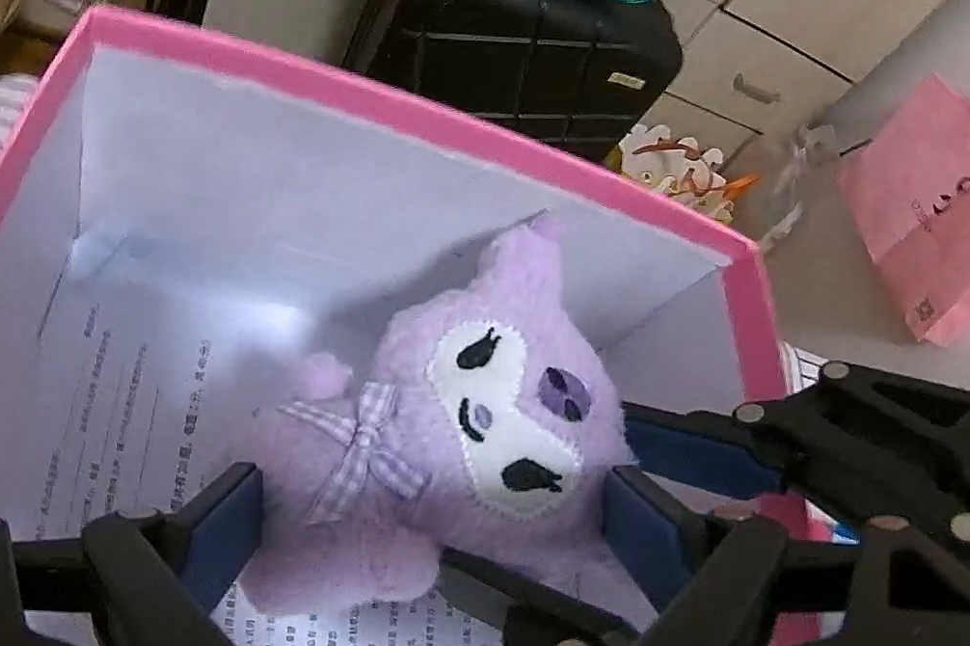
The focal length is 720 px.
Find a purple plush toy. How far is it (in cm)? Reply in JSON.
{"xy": [482, 435], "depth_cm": 15.6}
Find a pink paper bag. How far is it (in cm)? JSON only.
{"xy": [949, 203], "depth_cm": 80.0}
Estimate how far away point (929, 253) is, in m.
0.816
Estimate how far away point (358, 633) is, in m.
0.212
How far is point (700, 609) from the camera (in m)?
0.070
